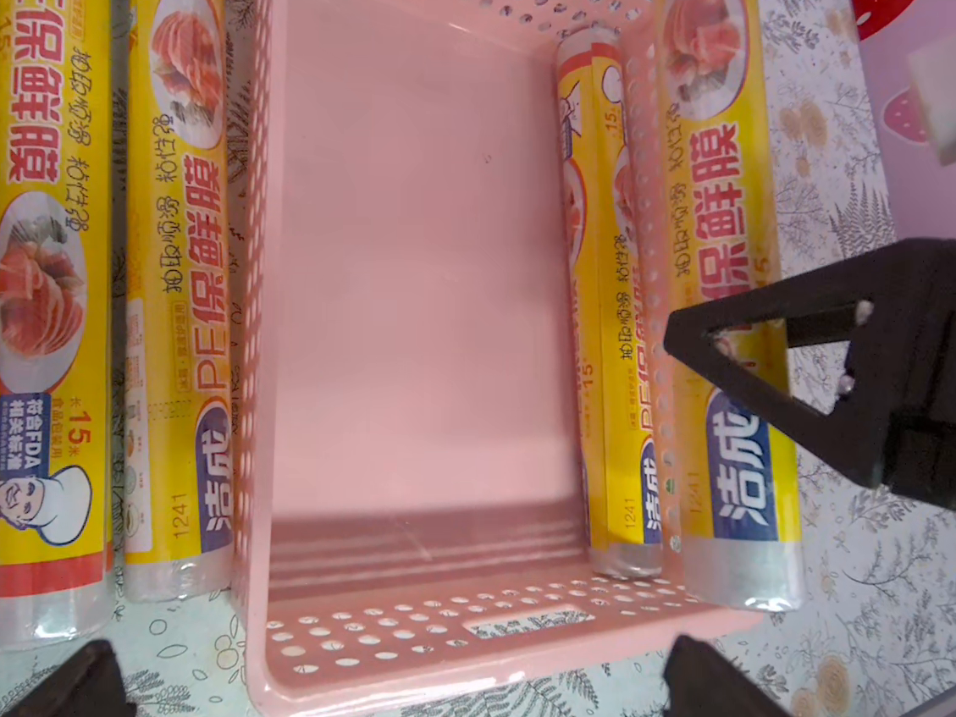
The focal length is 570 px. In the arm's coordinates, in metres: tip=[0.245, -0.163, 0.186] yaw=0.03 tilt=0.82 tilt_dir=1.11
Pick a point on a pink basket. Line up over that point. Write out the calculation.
Pink basket: pixel (416, 585)
Where the gripper would land: (274, 579)
Error right in the image ≈ 0.089 m
Error up in the image ≈ -0.019 m
Image right, in the arm's axes = (cos(yaw), sin(yaw)) = (cos(0.03), sin(0.03)) = (1.000, 0.030)
Image up, in the arm's axes = (-sin(yaw), cos(yaw)) = (-0.030, 1.000)
Move = error right × image right + error up × image up = 0.089 × (1.000, 0.030) + (-0.019) × (-0.030, 1.000) = (0.090, -0.016) m
New position = tip + move = (0.245, -0.163) + (0.090, -0.016) = (0.335, -0.179) m
Distance to move = √(0.090² + (-0.016)²) = 0.091 m
Already lined up (within 0.02 m)? 0.091 ≥ 0.02, so no
